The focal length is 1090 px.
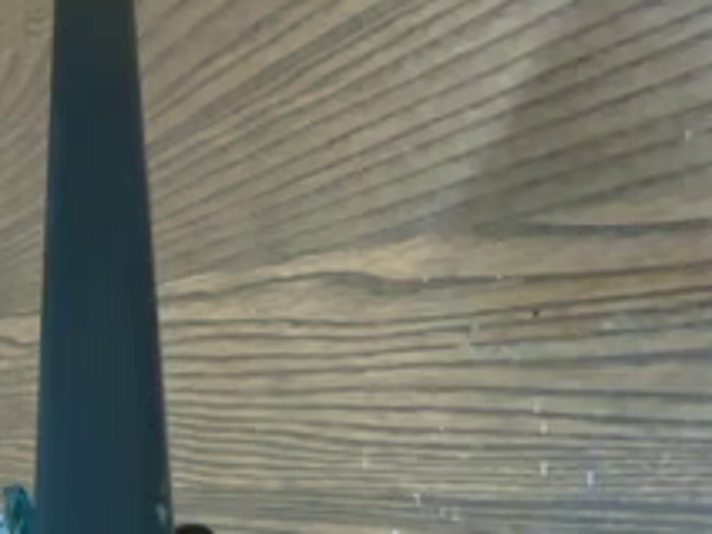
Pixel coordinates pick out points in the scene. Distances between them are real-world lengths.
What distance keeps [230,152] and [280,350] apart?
2.87 inches

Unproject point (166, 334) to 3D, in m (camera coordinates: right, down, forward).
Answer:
(-0.070, 0.025, 0.400)

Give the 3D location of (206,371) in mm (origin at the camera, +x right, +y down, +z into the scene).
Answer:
(-53, 36, 385)

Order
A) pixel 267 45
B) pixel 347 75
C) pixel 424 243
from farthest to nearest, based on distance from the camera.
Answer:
pixel 267 45 → pixel 347 75 → pixel 424 243

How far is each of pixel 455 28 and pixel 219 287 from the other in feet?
0.404

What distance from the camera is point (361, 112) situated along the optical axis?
0.346 metres

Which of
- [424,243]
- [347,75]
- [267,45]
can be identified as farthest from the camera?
[267,45]

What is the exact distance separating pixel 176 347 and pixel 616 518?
0.556 ft

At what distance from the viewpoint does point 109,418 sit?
7.5 centimetres

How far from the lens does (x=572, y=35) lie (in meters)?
0.301

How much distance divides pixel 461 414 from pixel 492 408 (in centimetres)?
1.0

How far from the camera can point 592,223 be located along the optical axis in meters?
0.296

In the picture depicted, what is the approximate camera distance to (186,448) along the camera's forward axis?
0.390 m

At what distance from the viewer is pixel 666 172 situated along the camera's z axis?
284 mm

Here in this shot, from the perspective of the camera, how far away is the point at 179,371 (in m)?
0.395

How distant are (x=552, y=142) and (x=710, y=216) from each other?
1.80 inches

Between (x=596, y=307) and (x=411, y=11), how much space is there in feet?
0.346

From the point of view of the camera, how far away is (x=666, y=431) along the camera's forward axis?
0.282 meters

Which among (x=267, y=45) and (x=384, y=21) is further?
(x=267, y=45)

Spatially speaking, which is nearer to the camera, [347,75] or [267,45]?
[347,75]

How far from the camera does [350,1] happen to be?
0.350 meters

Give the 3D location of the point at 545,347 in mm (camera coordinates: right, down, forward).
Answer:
(48, 20, 303)
